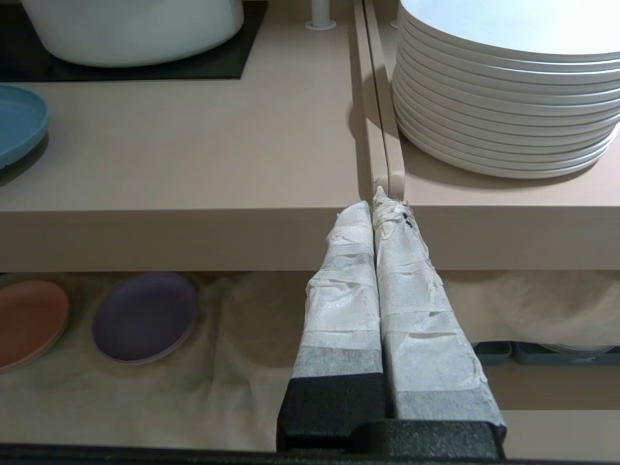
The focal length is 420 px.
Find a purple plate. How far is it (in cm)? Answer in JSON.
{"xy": [144, 320], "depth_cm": 75.7}
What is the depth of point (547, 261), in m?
0.424
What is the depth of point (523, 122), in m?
0.342
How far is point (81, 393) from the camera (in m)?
0.683
